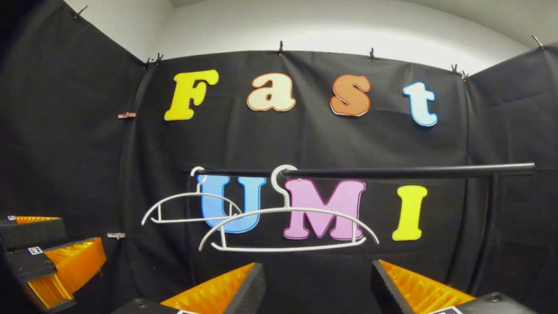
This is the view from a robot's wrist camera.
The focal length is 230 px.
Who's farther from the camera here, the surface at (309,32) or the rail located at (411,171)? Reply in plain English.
The surface at (309,32), it's more distant.

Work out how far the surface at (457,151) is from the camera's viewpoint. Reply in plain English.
It's about 928 millimeters away.

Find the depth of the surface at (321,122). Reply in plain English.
It's about 1012 millimeters away.

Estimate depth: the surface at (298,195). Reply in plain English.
About 927 millimeters.

